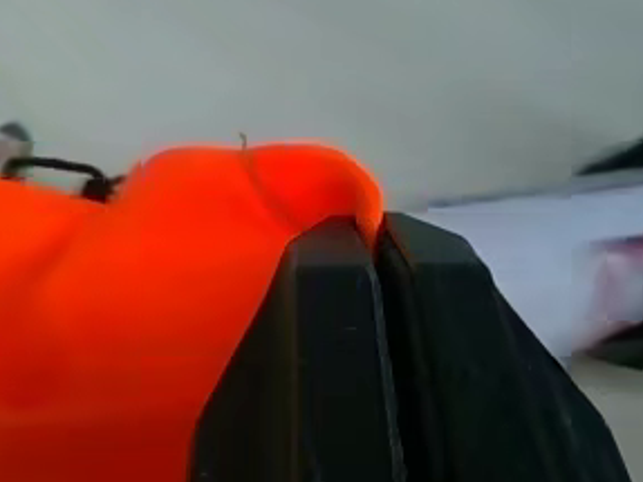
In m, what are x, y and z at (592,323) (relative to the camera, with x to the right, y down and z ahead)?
(0.053, 0.016, 0.177)

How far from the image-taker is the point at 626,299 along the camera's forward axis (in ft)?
0.59

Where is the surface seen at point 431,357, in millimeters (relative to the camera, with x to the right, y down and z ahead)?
(8, 9, 70)

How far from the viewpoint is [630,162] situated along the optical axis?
8.45 inches

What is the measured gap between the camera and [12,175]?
8.10 inches

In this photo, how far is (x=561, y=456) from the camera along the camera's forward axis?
0.215 ft

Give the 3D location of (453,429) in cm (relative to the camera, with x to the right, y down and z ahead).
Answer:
(0.9, 1.3, 6.5)

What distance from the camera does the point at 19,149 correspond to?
0.687 feet

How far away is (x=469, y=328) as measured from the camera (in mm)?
73

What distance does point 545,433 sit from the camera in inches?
2.61

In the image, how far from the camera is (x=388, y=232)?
0.290ft

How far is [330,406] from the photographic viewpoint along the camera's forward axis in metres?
0.07
